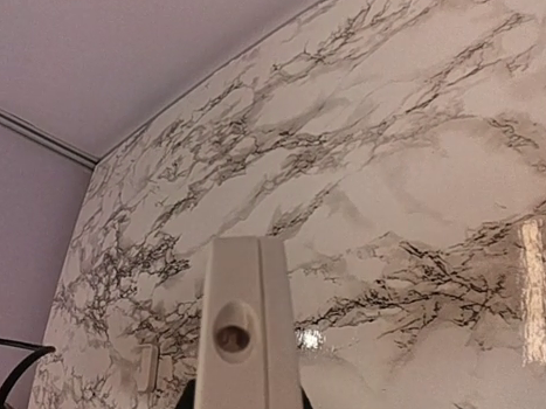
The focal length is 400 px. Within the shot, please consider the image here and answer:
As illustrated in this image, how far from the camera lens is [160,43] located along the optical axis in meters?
0.61

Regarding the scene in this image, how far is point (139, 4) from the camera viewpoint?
536 millimetres

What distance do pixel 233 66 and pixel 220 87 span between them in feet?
0.12

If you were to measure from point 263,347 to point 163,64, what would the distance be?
676 millimetres

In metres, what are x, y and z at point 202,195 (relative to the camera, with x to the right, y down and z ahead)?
(-0.085, -0.011, 0.483)

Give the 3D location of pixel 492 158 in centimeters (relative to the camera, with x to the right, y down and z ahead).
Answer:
(14.4, -2.8, 23.5)

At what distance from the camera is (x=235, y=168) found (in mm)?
454

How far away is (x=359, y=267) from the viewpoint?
11.13 inches

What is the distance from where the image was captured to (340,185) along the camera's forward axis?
0.33 m

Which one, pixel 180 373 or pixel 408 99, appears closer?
pixel 408 99

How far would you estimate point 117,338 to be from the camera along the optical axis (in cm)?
49.8

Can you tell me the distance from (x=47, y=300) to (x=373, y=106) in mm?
867

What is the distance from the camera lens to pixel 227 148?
48.3 cm

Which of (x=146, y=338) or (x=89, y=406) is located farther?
(x=89, y=406)

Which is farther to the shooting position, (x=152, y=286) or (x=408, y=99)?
(x=152, y=286)

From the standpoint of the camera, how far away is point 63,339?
653 millimetres

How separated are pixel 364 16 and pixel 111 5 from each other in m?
0.39

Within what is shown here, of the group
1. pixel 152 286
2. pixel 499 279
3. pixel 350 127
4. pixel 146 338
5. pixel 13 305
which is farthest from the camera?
pixel 13 305

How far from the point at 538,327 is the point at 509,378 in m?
0.03

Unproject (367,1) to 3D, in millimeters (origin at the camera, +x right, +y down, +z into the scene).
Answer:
(108, -218, 394)

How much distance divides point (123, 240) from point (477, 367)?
0.55m

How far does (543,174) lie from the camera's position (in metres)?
0.21

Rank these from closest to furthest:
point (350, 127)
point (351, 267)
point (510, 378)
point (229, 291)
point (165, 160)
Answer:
point (229, 291) → point (510, 378) → point (351, 267) → point (350, 127) → point (165, 160)
